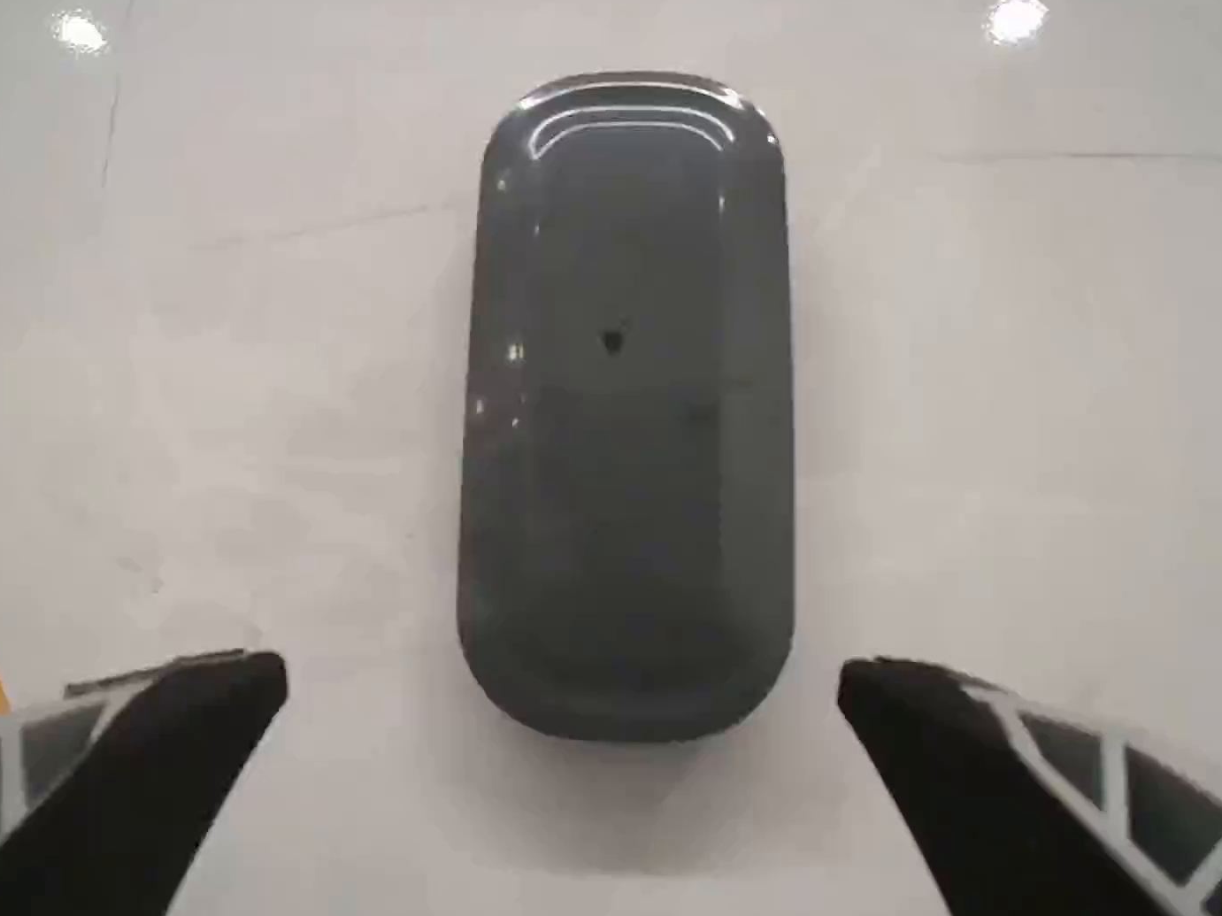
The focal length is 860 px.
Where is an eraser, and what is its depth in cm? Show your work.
Position in the image: (624, 411)
Endpoints: (625, 73), (625, 742)
Span in pixels = 742 - 73 = 669 px
Physical span ≈ 12.5 cm
Depth = focal length * physical span / span in pixels = 860 * 12.5 / 669 = 16.1 cm
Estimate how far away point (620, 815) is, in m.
0.162
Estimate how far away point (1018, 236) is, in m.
0.177
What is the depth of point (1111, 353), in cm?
17.1
